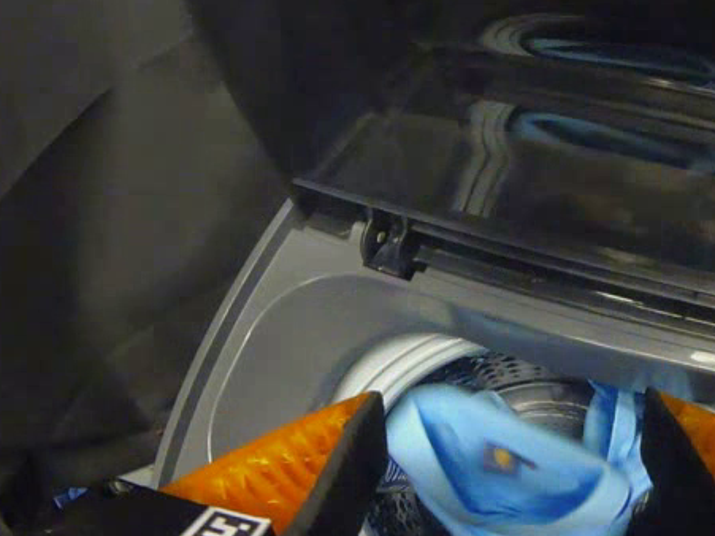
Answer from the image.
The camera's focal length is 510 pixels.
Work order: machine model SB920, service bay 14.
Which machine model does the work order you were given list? SB920
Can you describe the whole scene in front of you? A grey top-loading machine stands open, with its dark glossy lid raised and a perforated metal drum inside. Light blue fabric with a small yellow-orange mark is at the drum opening, between two orange and black gripper fingers. The area to the left is dark and plain.
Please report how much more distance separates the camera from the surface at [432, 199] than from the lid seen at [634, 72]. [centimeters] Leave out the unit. 11.7
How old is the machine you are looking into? I can't tell its age from this photo.
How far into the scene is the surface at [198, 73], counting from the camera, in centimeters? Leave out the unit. 57.2
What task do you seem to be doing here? Handling laundry at a washing machine
